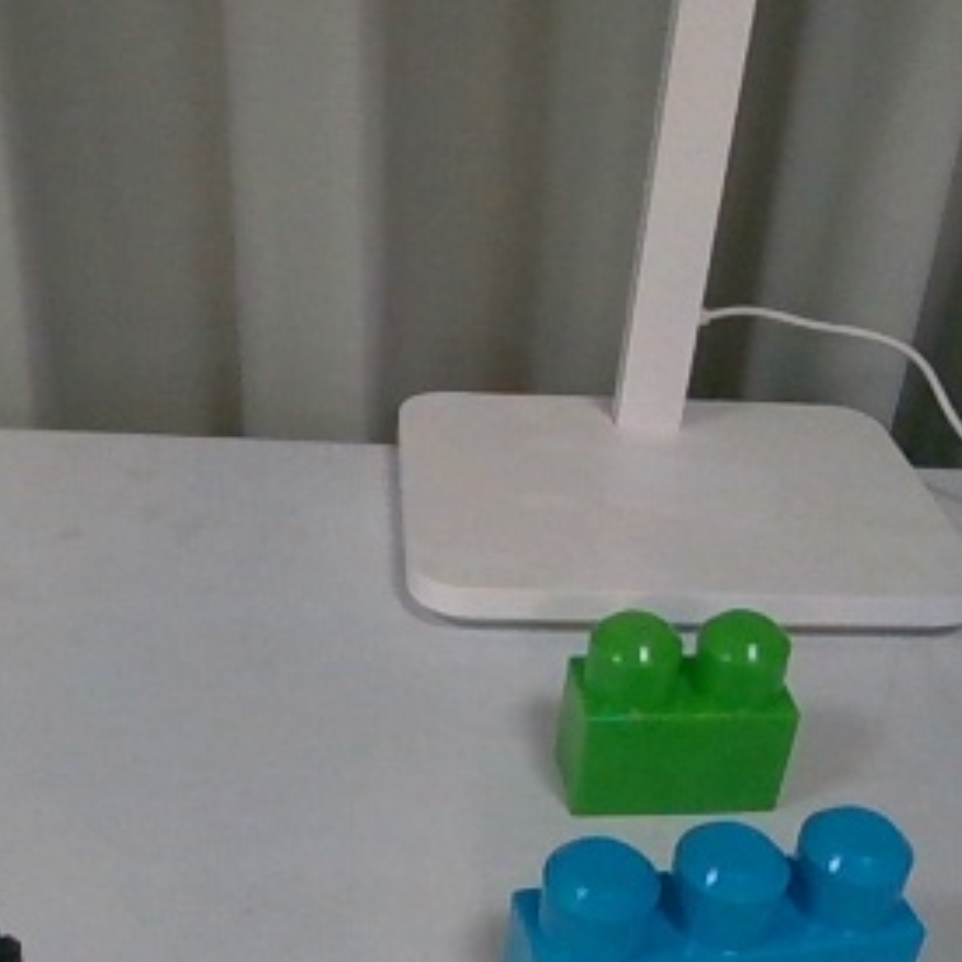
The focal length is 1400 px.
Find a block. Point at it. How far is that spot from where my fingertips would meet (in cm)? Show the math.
Where the fingertips would meet: pixel (570, 907), depth ≈ 10.2 cm
Block: pixel (666, 729), depth ≈ 40.2 cm
Ahead = object depth - fingertip depth = 40.2 - 10.2 = 30.0 cm
Right of the fingertips ≈ 5.8 cm
Down from the fingertips ≈ 0.3 cm
Straight-line distance = sqrt(ahead^2 + right^2 + down^2) = sqrt(30.0^2 + 5.8^2 + 0.3^2) = 30.6 cm
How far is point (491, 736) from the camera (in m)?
0.45
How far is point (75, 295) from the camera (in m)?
0.67
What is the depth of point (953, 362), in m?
0.69
